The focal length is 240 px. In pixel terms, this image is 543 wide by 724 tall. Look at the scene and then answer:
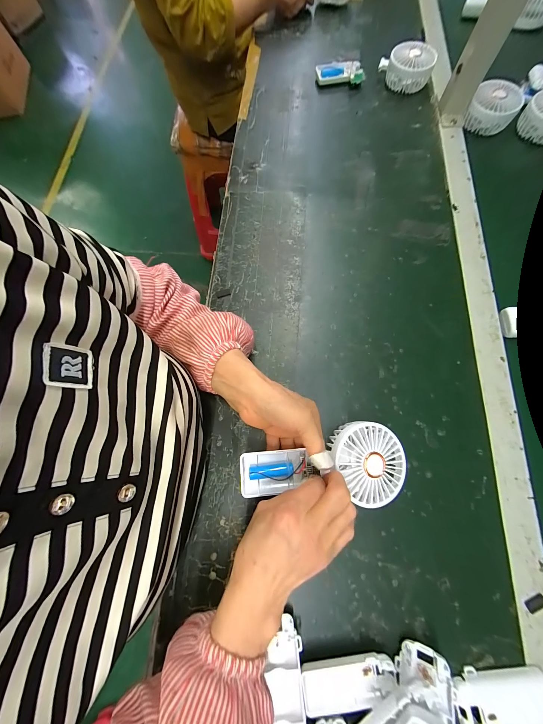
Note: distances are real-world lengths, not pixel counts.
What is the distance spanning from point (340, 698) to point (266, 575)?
0.200m

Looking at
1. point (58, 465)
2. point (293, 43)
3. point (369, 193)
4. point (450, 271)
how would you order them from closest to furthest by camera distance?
point (58, 465)
point (450, 271)
point (369, 193)
point (293, 43)

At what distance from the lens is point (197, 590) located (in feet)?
0.925

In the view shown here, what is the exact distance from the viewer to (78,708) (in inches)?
5.83

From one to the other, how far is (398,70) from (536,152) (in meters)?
0.322

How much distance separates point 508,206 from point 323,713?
3.090 feet

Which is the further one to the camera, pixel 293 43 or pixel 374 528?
pixel 293 43

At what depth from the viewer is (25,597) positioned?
12.8cm

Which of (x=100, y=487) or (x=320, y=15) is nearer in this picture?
(x=100, y=487)

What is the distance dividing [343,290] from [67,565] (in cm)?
40.9

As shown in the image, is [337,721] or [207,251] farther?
[207,251]

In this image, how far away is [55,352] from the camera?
5.86 inches

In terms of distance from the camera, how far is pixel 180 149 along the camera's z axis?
823 mm

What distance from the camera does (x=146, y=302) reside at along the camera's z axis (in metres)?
0.273

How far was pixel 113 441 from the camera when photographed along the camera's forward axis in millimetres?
175

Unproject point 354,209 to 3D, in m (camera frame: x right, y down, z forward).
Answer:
(0.147, -0.267, 0.427)

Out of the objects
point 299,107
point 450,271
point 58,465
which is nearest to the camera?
point 58,465

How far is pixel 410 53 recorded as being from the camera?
18.96 inches

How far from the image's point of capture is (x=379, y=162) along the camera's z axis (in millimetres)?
464

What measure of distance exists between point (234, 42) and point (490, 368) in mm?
926

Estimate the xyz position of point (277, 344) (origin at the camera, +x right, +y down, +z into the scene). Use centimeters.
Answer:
(0.9, -2.6, 36.0)

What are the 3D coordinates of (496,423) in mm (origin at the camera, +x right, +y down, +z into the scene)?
(293, 81, 317)

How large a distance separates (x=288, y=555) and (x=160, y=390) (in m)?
0.170
